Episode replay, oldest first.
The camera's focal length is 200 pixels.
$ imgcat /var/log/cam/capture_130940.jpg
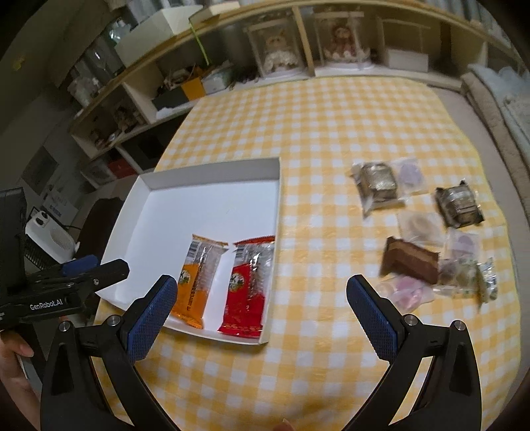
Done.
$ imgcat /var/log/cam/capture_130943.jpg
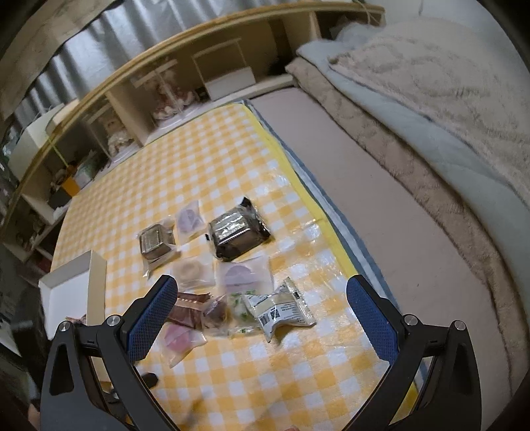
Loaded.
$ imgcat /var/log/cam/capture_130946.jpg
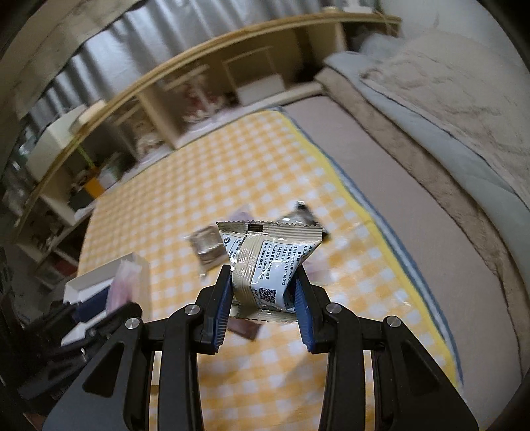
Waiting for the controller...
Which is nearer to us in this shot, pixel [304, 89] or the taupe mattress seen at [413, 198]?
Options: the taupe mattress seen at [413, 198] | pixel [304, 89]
the taupe mattress seen at [413, 198]
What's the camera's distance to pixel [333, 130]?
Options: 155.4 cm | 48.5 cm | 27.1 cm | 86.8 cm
48.5 cm
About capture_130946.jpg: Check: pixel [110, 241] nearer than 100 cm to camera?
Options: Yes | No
Yes
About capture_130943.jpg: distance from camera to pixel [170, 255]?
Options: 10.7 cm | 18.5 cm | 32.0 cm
32.0 cm
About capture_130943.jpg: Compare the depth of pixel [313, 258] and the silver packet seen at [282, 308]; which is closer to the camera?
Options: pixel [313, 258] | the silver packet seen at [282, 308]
the silver packet seen at [282, 308]
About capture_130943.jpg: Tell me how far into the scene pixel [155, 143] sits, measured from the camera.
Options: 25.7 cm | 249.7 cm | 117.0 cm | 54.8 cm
54.8 cm
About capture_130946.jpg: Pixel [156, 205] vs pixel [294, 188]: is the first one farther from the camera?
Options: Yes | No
Yes
